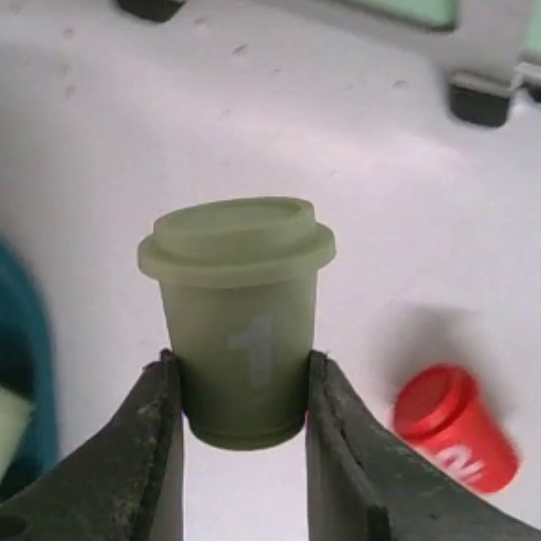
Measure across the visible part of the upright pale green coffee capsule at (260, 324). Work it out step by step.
Real size: about 4.2 cm
Endpoints: (220, 201), (296, 432)
Apparent size = sqrt((296 - 220)^2 + (432 - 201)^2) = 243 px
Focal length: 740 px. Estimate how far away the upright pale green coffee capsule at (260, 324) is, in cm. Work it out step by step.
Distance = focal length * real size / apparent size = 740 * 4.2 / 243 = 12.8 cm
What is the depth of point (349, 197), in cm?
27.7
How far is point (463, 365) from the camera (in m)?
0.281
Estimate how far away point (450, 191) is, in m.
0.278
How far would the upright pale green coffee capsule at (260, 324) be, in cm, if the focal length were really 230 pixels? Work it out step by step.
Distance = focal length * real size / apparent size = 230 * 4.2 / 243 = 4.0 cm
